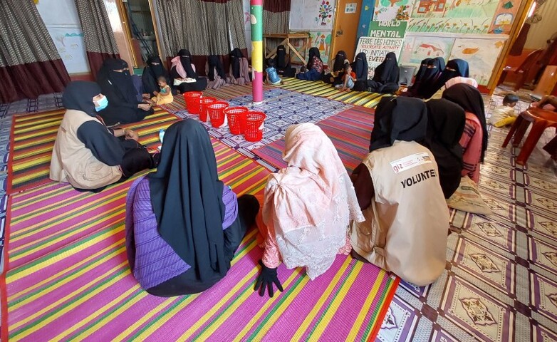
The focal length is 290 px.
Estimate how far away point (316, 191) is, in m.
1.181
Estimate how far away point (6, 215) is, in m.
1.699
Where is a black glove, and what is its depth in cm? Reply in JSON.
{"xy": [267, 281], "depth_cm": 132.9}
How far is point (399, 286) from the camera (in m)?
1.376
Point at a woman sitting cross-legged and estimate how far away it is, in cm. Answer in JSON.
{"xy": [400, 197], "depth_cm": 124.9}
